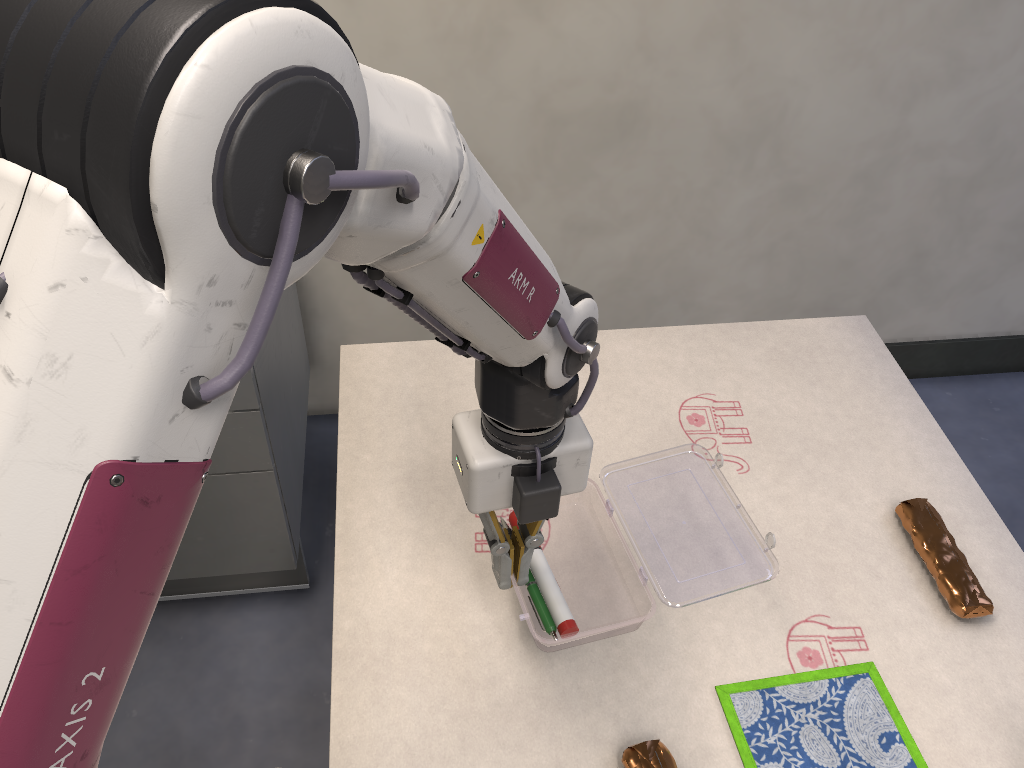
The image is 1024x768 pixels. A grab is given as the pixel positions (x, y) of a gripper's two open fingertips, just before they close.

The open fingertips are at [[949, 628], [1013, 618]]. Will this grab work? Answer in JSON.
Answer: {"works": false, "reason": "slips"}

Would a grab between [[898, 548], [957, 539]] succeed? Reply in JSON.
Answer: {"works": true}

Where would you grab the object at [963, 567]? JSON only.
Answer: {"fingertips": [[902, 568], [974, 553]]}

